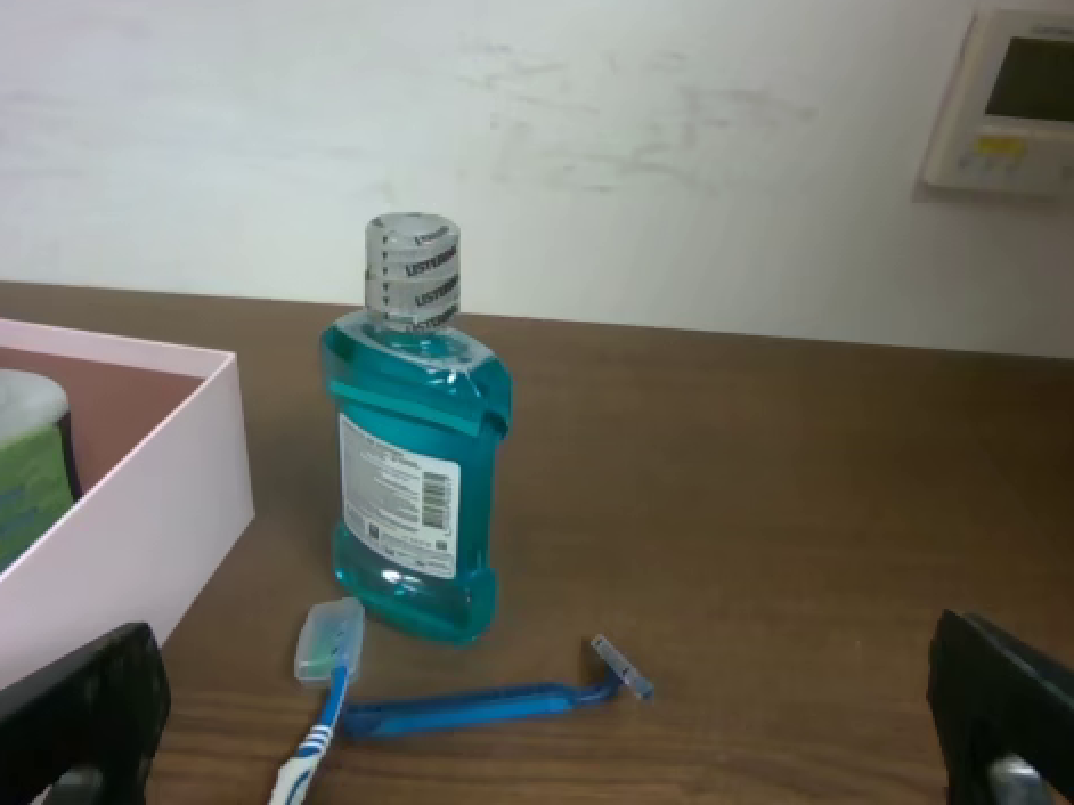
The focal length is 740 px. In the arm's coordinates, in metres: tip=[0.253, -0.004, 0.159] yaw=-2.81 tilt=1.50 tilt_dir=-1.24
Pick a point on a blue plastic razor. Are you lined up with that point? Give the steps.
Blue plastic razor: at (372, 721)
Spot straight below the gripper: below the picture
Gap right in the picture: about -0.040 m
Gap up in the picture: about 0.111 m
Picture right, in the arm's axes = (cos(yaw), sin(yaw)) = (cos(-2.81), sin(-2.81)) = (-0.946, -0.326)
Picture up, in the arm's axes = (-sin(yaw), cos(yaw)) = (0.326, -0.946)
Move = gap right * picture right + gap up * picture up = -0.040 * (-0.946, -0.326) + 0.111 * (0.326, -0.946) = (0.074, -0.092) m
Goal = tip + move = (0.253, -0.004) + (0.074, -0.092) = (0.327, -0.096) m
Length of the move = sqrt(0.074^2 + (-0.092)^2) = 0.118 m
Lined up (within 0.02 m)? 0.118 >= 0.02, so no
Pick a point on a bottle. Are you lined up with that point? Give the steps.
Bottle: at (418, 381)
Spot straight below the gripper: below the picture
Gap right in the picture: about -0.031 m
Gap up in the picture: about 0.155 m
Picture right, in the arm's axes = (cos(yaw), sin(yaw)) = (cos(-2.81), sin(-2.81)) = (-0.946, -0.326)
Picture up, in the arm's axes = (-sin(yaw), cos(yaw)) = (0.326, -0.946)
Move = gap right * picture right + gap up * picture up = -0.031 * (-0.946, -0.326) + 0.155 * (0.326, -0.946) = (0.080, -0.137) m
Goal = tip + move = (0.253, -0.004) + (0.080, -0.137) = (0.333, -0.141) m
Length of the move = sqrt(0.080^2 + (-0.137)^2) = 0.159 m
Lined up (within 0.02 m)? 0.159 >= 0.02, so no
